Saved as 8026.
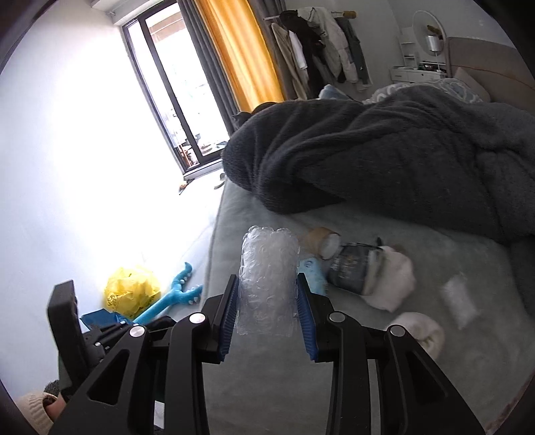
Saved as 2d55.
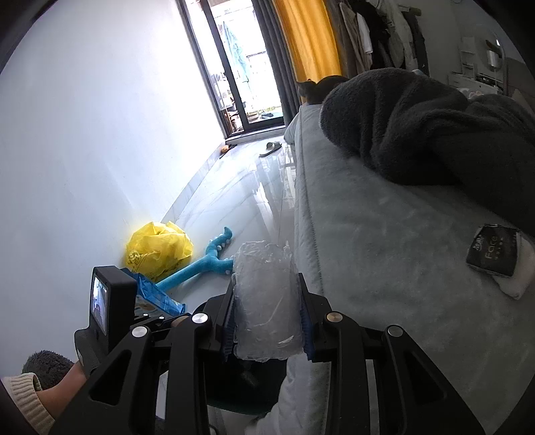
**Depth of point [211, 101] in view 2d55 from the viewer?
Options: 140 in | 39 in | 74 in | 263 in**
74 in

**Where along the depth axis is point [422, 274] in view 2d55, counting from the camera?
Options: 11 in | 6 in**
6 in

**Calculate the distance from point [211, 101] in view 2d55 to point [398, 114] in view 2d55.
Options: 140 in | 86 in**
86 in

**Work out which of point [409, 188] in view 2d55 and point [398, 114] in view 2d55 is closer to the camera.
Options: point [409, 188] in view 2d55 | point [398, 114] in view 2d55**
point [398, 114] in view 2d55

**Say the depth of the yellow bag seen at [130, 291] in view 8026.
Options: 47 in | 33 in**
33 in

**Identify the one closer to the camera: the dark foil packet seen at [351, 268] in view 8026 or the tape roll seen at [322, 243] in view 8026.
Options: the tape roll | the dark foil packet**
the dark foil packet

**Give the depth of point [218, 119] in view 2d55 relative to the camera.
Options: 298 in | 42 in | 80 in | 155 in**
80 in

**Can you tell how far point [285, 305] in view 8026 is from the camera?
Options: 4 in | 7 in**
4 in

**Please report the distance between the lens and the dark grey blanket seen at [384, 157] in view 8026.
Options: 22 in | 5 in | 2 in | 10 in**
10 in

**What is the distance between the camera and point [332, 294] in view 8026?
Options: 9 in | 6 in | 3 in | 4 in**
9 in

